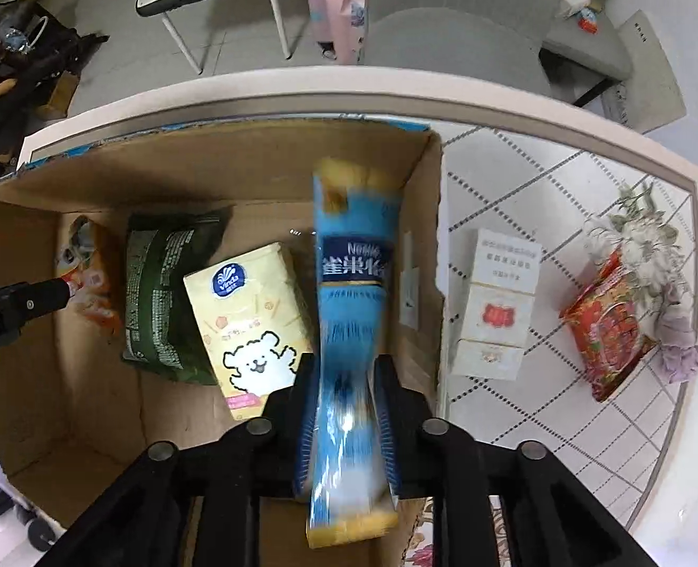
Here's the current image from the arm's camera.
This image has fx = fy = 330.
the yellow tissue pack @ (252, 329) range from camera = 171 mm
real distance the orange snack bag @ (88, 276) to the spot at (575, 161) = 399 mm
the grey chair @ (458, 23) camera range = 482 mm
camera depth of the green bag @ (162, 292) = 177 mm
the red snack bag @ (605, 329) camera range = 197 mm
more distant of the orange snack bag @ (88, 276) / the spot at (537, 337) = the spot at (537, 337)
true distance the yellow tissue pack @ (252, 329) to the green bag @ (162, 292) = 65 mm
distance camera to the spot at (493, 385) = 227 mm
